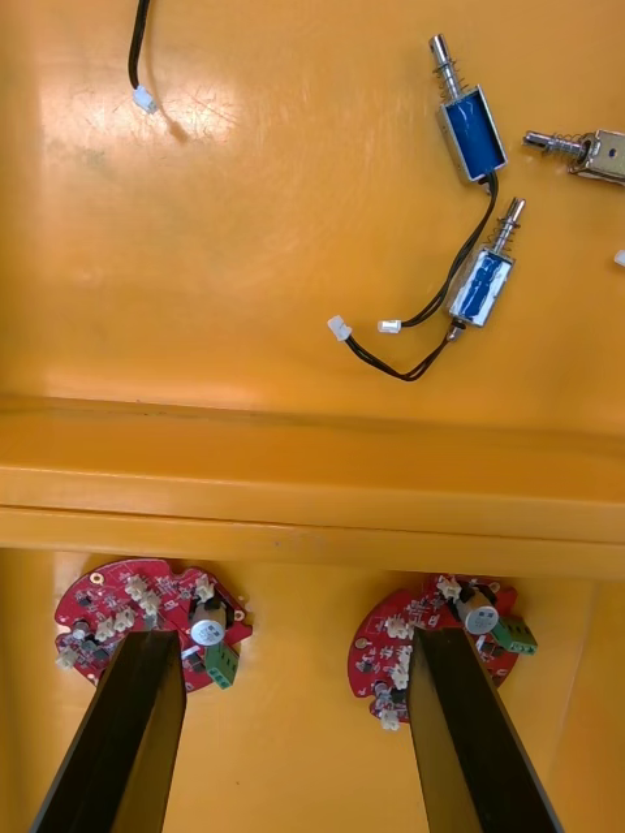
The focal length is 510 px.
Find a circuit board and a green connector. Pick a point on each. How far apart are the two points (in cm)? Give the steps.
Circuit board: pixel (100, 612), depth: about 24.4 cm
Green connector: pixel (222, 664), depth: about 25.0 cm
Offset across the image: about 6.4 cm
Depth offset = 25.0 - 24.4 = 0.6 cm
Total distance = sqrt(offset across the image^2 + depth offset^2) = sqrt(6.4^2 + 0.6^2) = 6.4 cm
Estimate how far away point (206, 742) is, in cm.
28.1
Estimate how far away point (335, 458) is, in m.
0.194
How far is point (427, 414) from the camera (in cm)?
23.1
